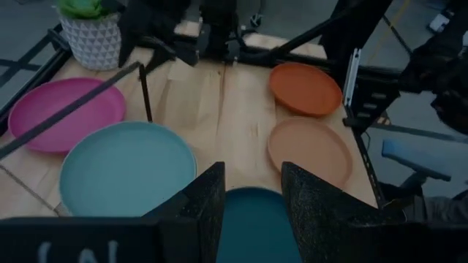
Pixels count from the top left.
Measured left/right from the fingertips, the tan plate near column 304, row 143 sits 5.7 inches right.
To be in line with the light blue plate near column 129, row 166, the fingertips should slide 7.1 inches left.
The gripper's remaining advance to be level with the light blue plate near column 129, row 166 is 9.4 inches.
The range from the camera to the tan plate near column 304, row 143 is 21.0 inches.
